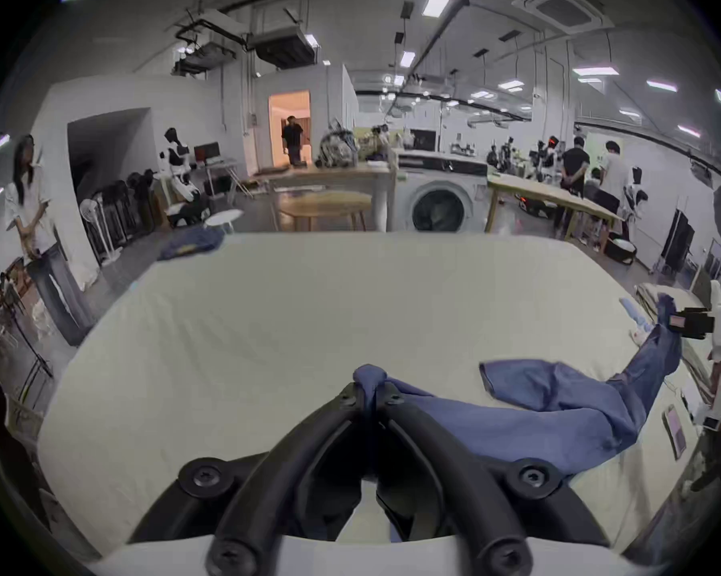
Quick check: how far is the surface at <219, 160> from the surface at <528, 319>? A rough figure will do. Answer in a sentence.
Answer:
The segment joining the surface at <219, 160> and the surface at <528, 319> has a length of 6005 mm.
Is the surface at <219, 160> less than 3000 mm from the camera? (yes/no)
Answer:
No
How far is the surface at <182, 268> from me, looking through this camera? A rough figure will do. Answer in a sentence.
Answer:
The range from the camera to the surface at <182, 268> is 637 mm.
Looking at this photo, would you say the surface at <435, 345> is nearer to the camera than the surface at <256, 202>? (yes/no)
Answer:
Yes
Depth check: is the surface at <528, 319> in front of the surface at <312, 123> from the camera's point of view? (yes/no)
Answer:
Yes
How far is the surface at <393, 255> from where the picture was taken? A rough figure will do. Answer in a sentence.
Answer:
The range from the camera to the surface at <393, 255> is 727 mm.
